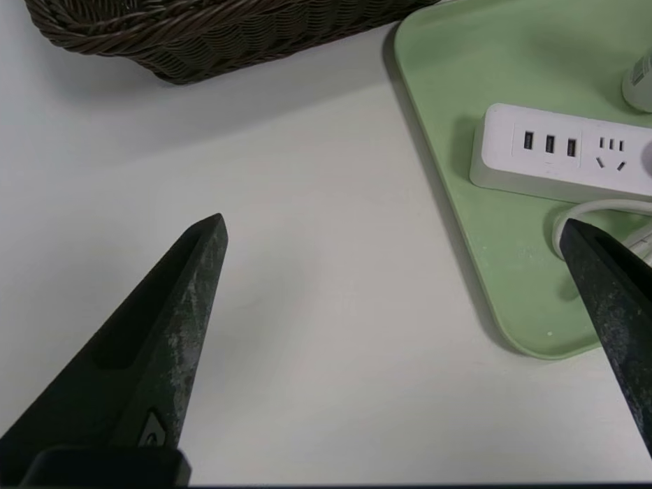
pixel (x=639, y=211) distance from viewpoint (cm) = 26.9
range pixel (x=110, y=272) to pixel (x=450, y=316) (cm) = 23.0
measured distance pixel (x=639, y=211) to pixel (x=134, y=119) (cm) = 35.4
